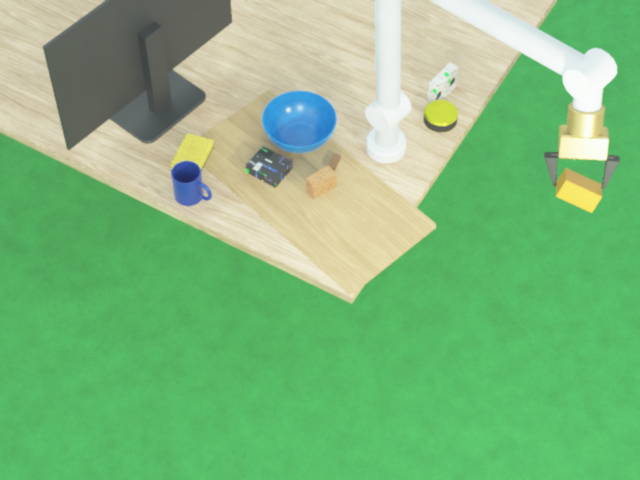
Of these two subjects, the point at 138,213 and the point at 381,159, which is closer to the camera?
the point at 381,159

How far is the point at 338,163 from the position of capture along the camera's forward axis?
10.745 ft

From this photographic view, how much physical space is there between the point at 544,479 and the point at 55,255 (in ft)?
5.242

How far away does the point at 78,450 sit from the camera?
3.689m

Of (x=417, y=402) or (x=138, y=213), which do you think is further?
(x=138, y=213)

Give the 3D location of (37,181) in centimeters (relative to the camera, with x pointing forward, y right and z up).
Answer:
(423.8, -89.4, 18.5)

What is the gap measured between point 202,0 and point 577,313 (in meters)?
1.482

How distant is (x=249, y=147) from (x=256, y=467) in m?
0.922

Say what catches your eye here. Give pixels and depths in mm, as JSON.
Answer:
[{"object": "block", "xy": [578, 190], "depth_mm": 2818}, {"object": "bowl", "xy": [299, 121], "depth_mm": 3345}]

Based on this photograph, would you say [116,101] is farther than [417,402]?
No

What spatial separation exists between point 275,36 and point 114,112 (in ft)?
1.713

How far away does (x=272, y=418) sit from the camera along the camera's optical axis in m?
3.748

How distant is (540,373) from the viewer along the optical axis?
12.580 ft

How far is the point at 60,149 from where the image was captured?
3302 millimetres

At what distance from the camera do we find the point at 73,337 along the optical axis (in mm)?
3901

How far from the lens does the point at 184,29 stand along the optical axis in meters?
3.291

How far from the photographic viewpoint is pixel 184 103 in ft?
11.082

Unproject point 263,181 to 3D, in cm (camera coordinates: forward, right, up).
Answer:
(324.0, -13.7, 14.2)
